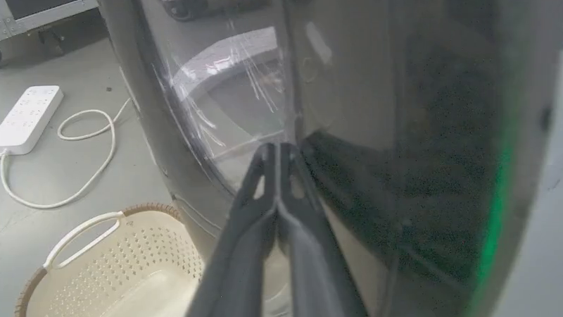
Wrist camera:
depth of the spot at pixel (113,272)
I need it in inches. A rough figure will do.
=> 22 inches
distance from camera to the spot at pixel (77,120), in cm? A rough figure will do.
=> 87 centimetres
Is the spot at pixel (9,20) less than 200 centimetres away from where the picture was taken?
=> yep
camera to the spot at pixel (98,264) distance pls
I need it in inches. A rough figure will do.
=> 20 inches
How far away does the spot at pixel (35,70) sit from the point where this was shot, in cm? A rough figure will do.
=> 103 centimetres
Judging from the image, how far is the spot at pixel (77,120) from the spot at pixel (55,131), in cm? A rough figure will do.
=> 6 centimetres
